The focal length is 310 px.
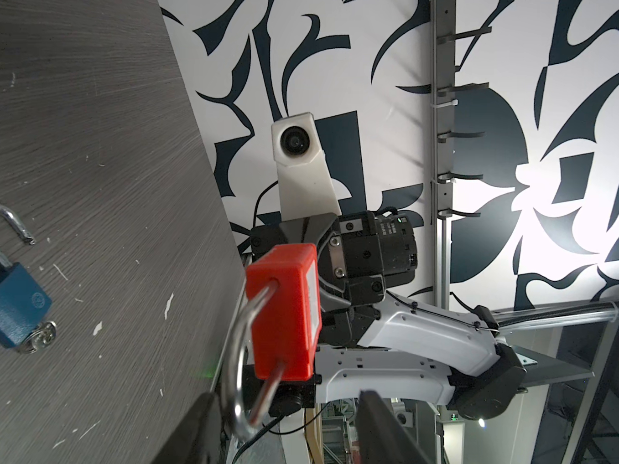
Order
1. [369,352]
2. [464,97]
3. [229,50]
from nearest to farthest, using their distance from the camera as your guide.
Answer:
1. [369,352]
2. [229,50]
3. [464,97]

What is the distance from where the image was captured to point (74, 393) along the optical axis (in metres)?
0.220

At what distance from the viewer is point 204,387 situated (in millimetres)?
420

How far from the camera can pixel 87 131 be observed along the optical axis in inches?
10.80

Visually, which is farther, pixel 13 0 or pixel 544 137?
pixel 544 137

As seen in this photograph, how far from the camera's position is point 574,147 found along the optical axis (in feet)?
2.096

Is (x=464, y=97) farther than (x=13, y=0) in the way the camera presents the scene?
Yes

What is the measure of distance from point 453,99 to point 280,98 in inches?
12.25

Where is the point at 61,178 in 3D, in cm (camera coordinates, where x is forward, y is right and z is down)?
(23.8, -20.6, -4.1)

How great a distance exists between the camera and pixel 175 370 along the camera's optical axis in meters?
0.357

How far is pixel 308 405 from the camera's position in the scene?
0.437 metres

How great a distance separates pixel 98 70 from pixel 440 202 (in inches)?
23.93

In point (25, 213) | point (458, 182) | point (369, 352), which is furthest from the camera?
point (458, 182)

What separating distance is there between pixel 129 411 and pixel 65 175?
0.207m

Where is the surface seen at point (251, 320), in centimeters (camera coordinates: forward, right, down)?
(10.2, -2.0, 2.8)

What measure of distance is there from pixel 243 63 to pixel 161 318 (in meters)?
0.446

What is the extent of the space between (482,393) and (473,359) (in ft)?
0.152

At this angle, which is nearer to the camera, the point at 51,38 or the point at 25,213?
the point at 25,213

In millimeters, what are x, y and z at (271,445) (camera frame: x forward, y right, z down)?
(662, -86, 440)

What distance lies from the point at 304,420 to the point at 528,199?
2.229ft

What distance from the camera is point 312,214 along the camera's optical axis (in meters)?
0.254

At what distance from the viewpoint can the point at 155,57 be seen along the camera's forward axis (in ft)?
1.396

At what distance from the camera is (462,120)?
2.004 feet
